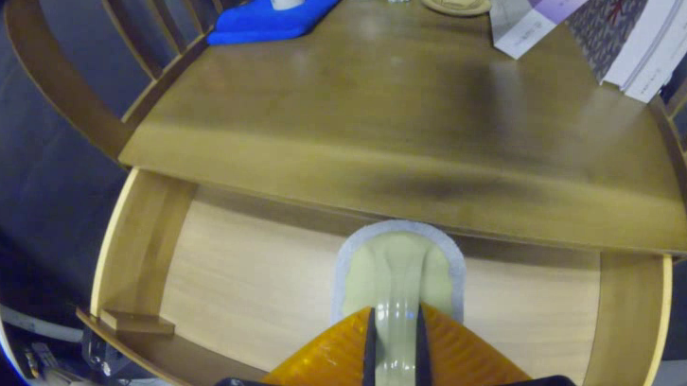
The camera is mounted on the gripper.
the depth at the saucer at column 440, row 8? Roughly is fine. Around 276mm
From where this photo was taken, how far away is the countertop at column 399, row 99? Roughly is fine. Around 224mm
How much distance lies between the saucer at column 440, row 8 and the countertop at column 399, row 99, point to point? Roughly is fine. Around 180mm
dist the spot at column 615, row 82 to the blue cloth at column 272, row 19? Roughly is fine. Around 379mm
